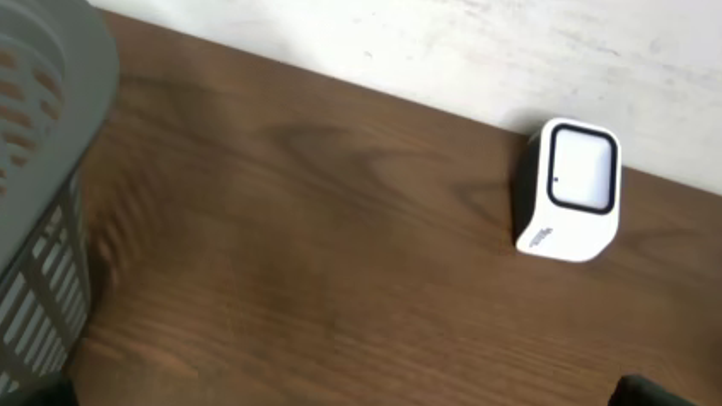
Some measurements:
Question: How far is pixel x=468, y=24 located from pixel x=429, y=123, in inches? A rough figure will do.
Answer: 5 in

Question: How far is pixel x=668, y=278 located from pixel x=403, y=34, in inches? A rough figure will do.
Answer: 15 in

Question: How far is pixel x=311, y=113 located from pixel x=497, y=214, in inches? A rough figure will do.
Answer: 9 in

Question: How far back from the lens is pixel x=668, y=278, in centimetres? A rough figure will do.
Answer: 61 cm

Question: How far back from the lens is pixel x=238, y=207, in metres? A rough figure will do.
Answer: 0.52 m

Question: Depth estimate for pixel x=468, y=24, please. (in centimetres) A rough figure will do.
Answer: 55 cm

